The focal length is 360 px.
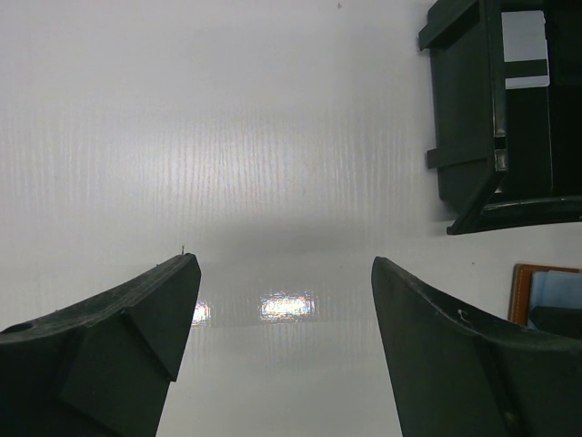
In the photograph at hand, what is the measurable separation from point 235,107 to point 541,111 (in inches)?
9.40

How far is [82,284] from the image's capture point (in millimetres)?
248

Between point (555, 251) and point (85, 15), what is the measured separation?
401 millimetres

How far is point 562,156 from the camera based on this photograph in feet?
0.920

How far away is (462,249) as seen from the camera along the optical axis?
0.284 metres

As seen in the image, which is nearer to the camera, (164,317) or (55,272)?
(164,317)

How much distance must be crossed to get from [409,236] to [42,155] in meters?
0.271

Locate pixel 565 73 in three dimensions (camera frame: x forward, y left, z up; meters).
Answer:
(0.274, -0.211, 0.116)

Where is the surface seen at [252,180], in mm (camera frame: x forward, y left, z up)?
(259, 31, 30)

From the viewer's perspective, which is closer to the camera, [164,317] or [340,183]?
[164,317]

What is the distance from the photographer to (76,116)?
0.242 m

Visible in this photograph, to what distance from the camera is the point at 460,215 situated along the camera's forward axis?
0.237 metres

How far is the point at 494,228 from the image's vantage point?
0.248 meters

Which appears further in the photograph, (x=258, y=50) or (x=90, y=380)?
(x=258, y=50)

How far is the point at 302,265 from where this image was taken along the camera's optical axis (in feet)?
0.877

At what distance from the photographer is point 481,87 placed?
20.6cm

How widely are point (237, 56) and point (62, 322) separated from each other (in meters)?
0.226
